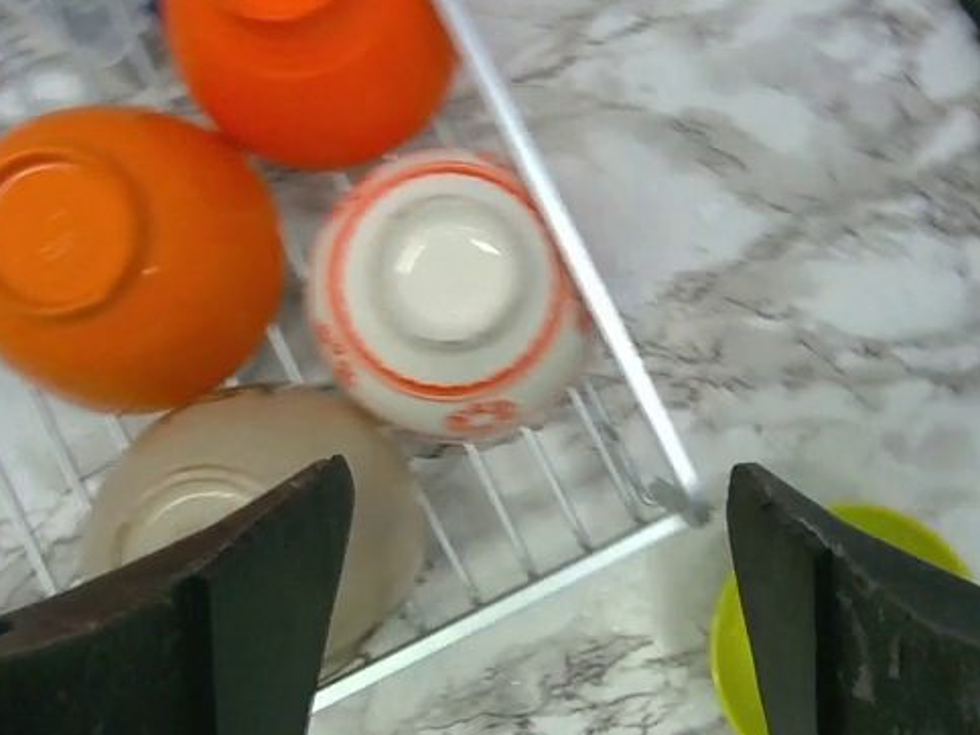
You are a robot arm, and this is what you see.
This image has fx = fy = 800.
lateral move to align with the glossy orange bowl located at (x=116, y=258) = left 0.14 m
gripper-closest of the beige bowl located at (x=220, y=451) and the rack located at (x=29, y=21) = the beige bowl
